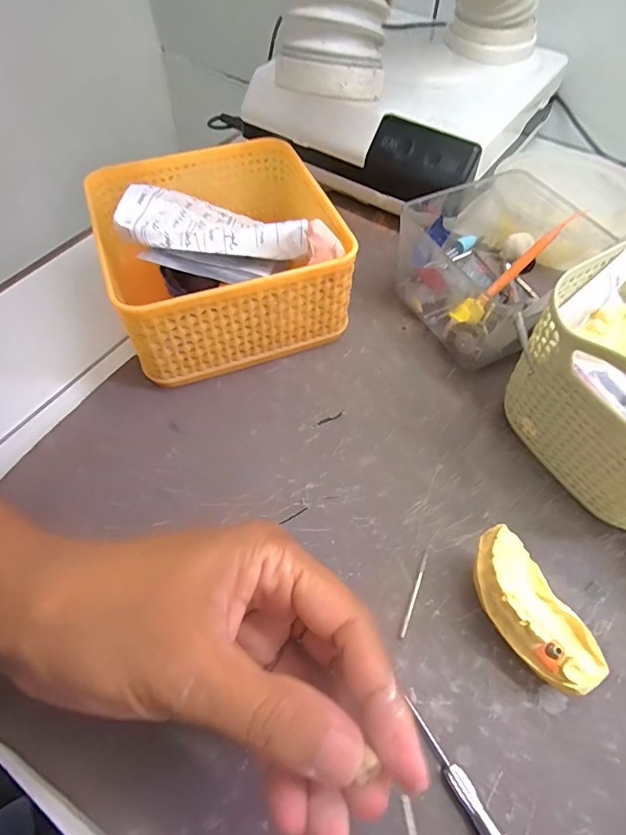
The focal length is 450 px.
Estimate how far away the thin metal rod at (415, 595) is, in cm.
20.9
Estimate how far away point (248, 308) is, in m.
0.241
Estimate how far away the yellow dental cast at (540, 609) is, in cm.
19.3
